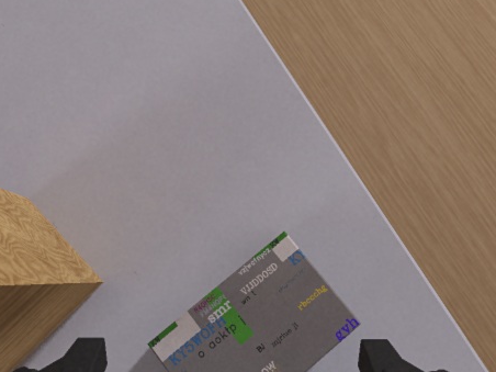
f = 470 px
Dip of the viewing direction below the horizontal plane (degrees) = 79°
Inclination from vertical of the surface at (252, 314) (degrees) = 90°
